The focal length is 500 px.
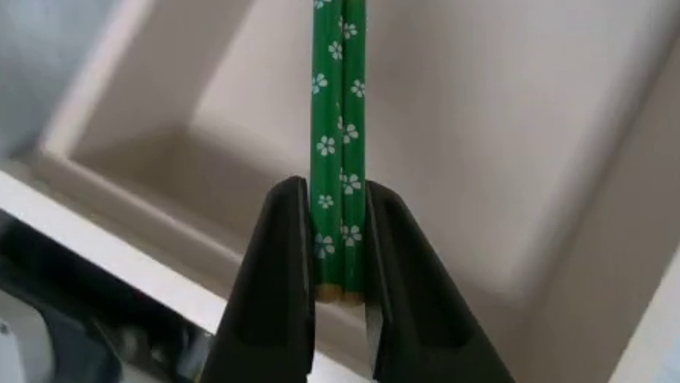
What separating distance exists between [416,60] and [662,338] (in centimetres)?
25.3

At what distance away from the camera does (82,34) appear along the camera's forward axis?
2.620 feet

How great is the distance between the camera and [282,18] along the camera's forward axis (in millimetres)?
410

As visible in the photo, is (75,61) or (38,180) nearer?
(38,180)

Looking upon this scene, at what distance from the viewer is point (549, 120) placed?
0.396 metres

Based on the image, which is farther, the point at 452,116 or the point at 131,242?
the point at 452,116

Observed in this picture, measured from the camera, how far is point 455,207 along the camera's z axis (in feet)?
1.315

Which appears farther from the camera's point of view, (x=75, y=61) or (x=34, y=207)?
(x=75, y=61)

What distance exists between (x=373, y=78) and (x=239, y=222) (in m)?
0.161

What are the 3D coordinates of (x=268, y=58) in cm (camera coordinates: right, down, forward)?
(-6.0, -11.0, 41.2)

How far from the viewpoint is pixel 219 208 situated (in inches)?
16.32

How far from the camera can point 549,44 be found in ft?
1.315

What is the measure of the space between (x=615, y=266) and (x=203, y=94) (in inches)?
12.74

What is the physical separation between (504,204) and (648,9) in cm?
18.2

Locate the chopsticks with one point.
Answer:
(340, 104)

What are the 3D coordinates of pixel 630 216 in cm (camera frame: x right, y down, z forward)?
(17.2, 1.5, 31.1)

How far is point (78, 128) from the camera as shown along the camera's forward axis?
0.290 meters

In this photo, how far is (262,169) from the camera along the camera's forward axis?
0.413 metres
